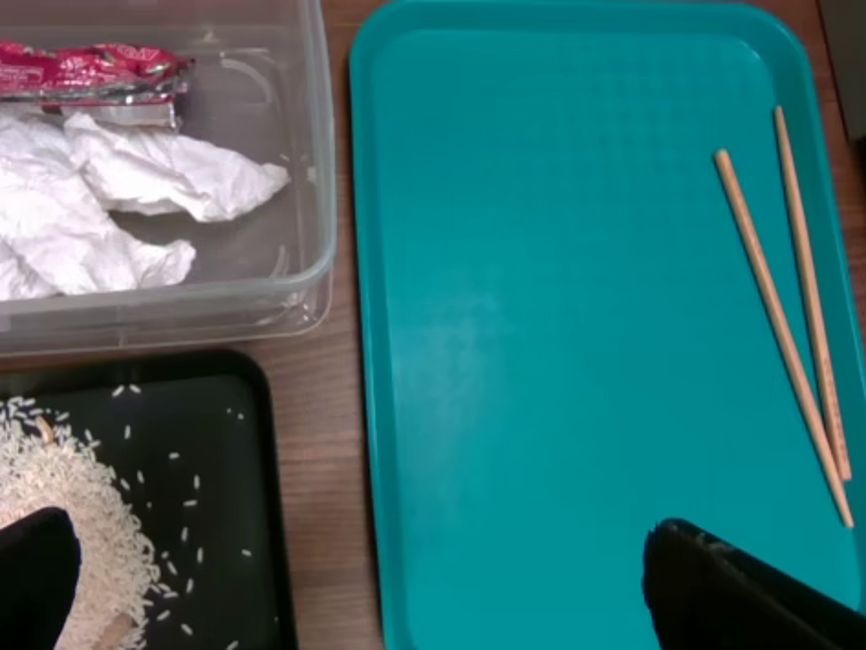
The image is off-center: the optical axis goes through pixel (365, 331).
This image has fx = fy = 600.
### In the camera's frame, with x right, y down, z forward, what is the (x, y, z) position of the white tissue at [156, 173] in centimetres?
(-10.4, -8.0, 29.9)

